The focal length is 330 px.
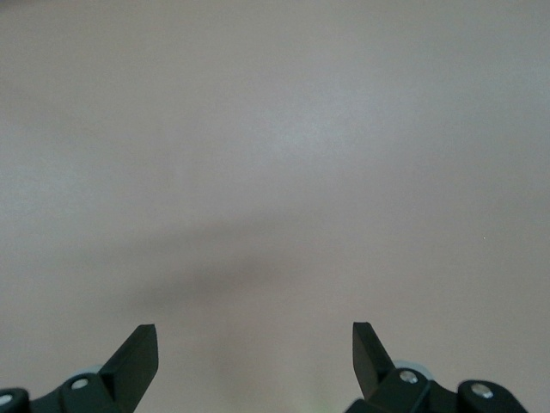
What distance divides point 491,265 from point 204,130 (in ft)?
2.051

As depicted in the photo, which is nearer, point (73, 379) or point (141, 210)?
point (73, 379)

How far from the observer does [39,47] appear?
0.620 metres

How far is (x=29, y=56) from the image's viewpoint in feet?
2.040

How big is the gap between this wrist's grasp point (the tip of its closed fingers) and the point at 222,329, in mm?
557

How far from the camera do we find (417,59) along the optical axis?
24.26 inches

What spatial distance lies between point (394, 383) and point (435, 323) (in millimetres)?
660

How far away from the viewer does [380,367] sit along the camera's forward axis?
117mm

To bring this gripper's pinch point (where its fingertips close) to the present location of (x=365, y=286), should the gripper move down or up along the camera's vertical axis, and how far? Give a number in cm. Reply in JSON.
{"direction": "down", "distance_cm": 9.9}

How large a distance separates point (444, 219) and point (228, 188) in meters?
0.429

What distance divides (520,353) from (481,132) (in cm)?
45.4

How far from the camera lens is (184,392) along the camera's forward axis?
68.4 cm

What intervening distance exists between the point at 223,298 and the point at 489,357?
55.7 centimetres

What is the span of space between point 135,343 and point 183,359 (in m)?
0.621

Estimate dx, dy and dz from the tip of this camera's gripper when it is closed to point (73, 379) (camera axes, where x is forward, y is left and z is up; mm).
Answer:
(-54, 57, 3)

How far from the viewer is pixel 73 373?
65.7 centimetres

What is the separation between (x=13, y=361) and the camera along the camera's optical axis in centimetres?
66.8

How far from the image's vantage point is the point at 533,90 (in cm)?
62.3

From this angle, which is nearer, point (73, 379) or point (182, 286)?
point (73, 379)

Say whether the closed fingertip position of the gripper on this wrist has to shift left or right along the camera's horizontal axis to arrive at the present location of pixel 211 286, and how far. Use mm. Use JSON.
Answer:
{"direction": "left", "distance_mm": 120}

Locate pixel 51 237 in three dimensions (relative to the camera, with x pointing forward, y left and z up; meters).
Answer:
(0.650, 0.446, -0.059)

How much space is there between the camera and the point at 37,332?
66.7 centimetres

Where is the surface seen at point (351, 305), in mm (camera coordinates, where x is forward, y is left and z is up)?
(669, -150, -196)

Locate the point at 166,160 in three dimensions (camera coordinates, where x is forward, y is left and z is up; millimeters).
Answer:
(645, 215, 92)
